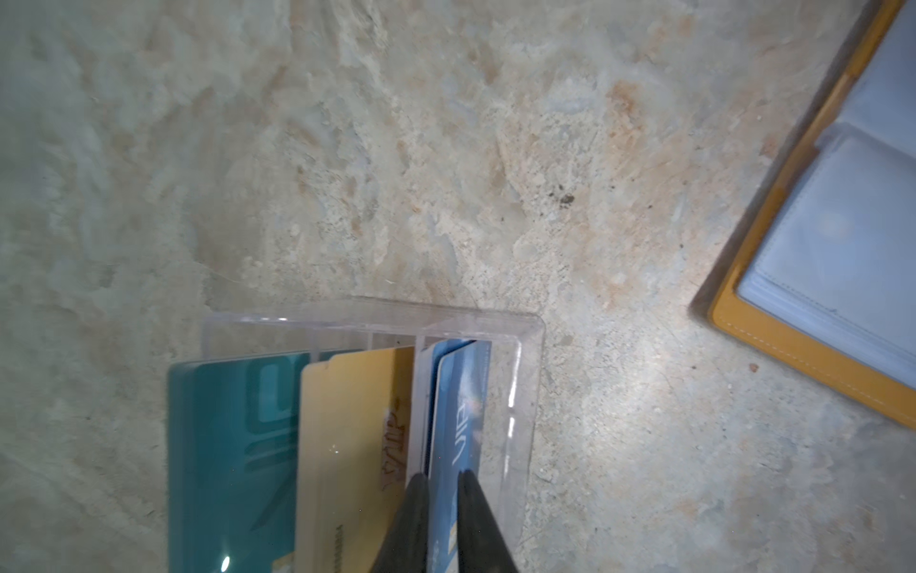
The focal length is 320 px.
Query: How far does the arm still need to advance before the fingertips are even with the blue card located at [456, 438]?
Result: 2.4 cm
